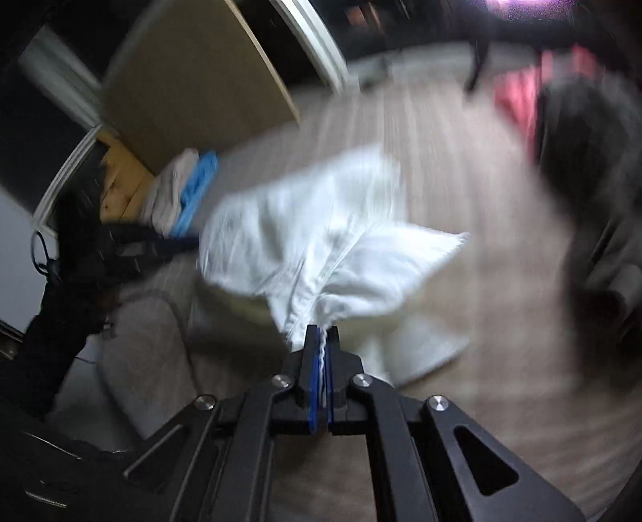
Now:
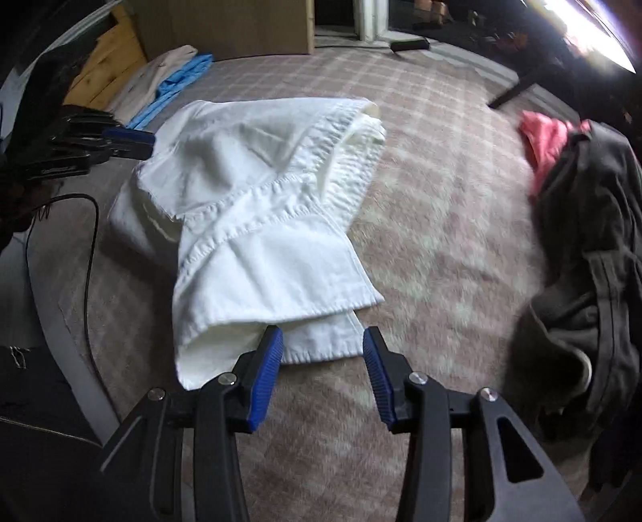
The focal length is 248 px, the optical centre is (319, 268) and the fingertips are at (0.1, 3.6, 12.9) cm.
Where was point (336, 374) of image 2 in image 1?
[441, 381]
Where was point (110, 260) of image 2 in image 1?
[205, 358]
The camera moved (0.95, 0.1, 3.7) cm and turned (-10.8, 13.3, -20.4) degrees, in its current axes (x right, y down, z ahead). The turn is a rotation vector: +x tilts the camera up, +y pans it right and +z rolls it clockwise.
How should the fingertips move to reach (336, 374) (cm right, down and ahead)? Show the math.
Match in image 1: (441, 381)
Lens distortion: too large to triangulate
Depth ~ 14.5 cm
Right of the camera ~ 1.0 cm
Down from the camera ~ 6.6 cm
From the fingertips = (right, down, depth) - fingertips = (1.0, 6.6, 14.5) - (0.1, 3.6, 12.9) = (0.9, 3.0, 1.6) cm
Would the fingertips close on that exact spot? no
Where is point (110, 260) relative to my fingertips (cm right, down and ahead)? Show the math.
Match in image 1: (205, 358)
Lens distortion: too large to triangulate
Depth ~ 20.5 cm
Right of the camera ~ -23.8 cm
Down from the camera ~ -0.8 cm
From the fingertips = (right, down, depth) - fingertips = (-23.8, -0.8, 20.5) - (0.1, 3.6, 12.9) = (-23.9, -4.4, 7.6) cm
Would the fingertips close on that exact spot? no
